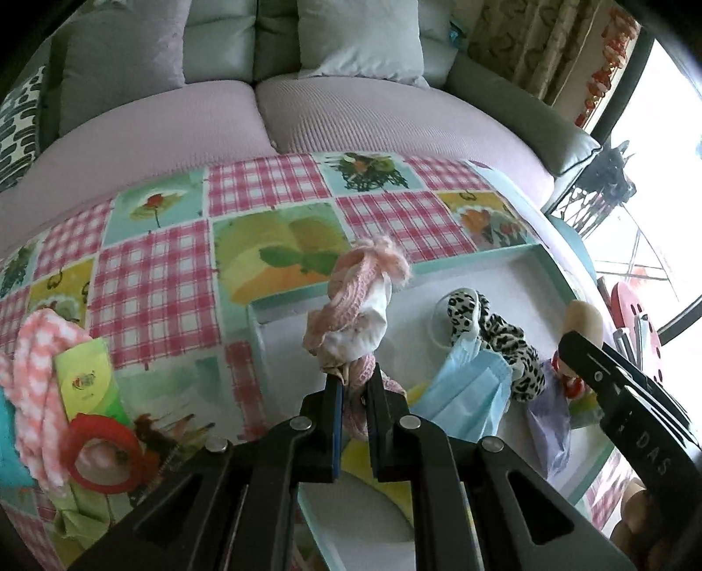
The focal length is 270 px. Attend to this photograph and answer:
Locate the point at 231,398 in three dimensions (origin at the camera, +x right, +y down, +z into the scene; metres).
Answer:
(-0.073, 0.060, 0.149)

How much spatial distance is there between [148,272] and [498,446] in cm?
24.8

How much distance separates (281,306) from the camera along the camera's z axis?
16.6 centimetres

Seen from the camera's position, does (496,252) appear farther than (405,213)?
No

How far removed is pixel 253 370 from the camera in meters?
0.161

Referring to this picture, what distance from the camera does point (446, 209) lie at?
28.1cm

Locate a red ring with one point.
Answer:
(105,453)

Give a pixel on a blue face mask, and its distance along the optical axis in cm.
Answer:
[470, 395], 11.7 cm

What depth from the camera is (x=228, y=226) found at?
21.3 centimetres

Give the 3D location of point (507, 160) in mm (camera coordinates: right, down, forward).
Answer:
(371, -335, 491)

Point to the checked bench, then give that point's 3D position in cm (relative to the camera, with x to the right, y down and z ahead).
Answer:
(272,185), at (-7.9, -12.0, 24.9)

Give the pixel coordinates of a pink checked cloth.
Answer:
(31, 365)

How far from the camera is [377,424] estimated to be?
0.079 metres

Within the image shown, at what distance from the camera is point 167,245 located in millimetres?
193

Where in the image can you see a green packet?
[88,378]

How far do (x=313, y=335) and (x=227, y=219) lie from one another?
0.577ft

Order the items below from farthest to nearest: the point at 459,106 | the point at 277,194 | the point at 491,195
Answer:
the point at 459,106 > the point at 491,195 > the point at 277,194

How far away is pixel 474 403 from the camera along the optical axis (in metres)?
0.114

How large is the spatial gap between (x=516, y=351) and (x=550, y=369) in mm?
70

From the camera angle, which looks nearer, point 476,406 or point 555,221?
point 476,406

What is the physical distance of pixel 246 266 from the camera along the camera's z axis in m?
0.198

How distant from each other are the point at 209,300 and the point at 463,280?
20.5 cm
